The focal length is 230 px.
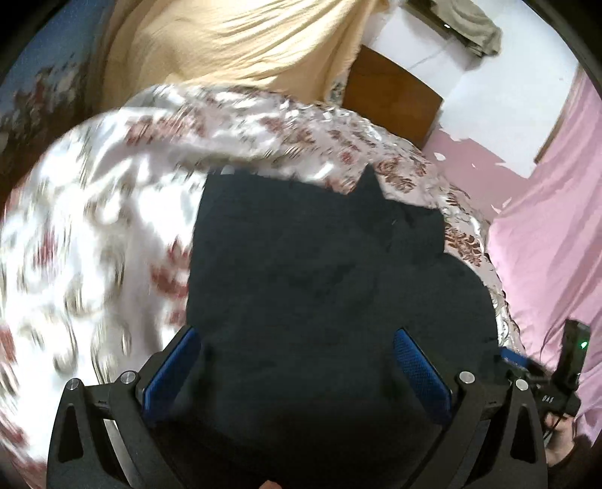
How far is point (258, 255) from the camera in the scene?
17.5cm

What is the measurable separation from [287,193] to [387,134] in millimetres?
1267

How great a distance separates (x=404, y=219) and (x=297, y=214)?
224mm

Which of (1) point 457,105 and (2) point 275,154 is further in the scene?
(1) point 457,105

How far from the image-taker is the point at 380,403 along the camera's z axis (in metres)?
0.13

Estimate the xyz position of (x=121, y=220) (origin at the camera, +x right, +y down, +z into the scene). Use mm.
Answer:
(-162, -38, 166)

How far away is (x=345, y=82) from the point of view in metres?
1.04

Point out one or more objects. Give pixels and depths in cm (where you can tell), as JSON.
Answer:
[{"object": "pink curtain", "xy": [545, 233]}, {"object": "cream blanket", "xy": [233, 49]}, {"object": "headboard", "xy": [391, 101], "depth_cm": 113.4}, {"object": "bed", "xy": [112, 233], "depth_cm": 15.2}, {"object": "jacket", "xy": [331, 301]}]

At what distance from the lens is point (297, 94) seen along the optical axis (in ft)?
3.02

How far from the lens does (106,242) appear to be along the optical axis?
0.14m

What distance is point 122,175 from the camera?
0.20 meters

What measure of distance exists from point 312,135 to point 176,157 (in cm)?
38.4

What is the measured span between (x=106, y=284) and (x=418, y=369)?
7.99 inches

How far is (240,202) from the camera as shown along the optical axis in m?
0.20

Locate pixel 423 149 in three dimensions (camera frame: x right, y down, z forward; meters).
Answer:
(0.926, -0.827, 1.376)

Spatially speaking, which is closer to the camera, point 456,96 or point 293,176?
point 293,176

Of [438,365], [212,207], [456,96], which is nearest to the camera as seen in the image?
[438,365]

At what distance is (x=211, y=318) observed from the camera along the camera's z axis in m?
0.14
